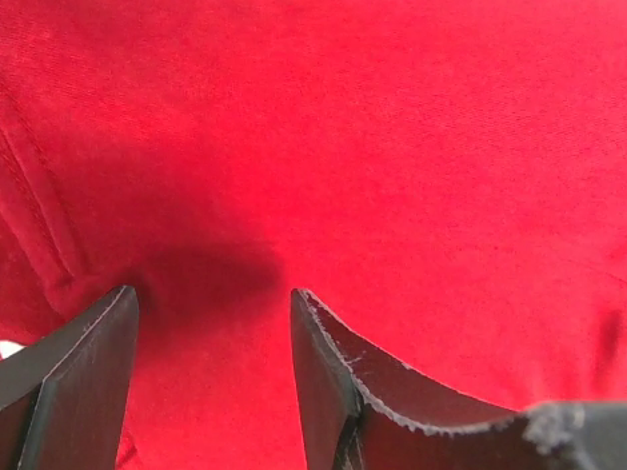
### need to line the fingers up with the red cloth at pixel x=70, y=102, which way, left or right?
left

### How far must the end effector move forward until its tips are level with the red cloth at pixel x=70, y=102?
about 23 mm

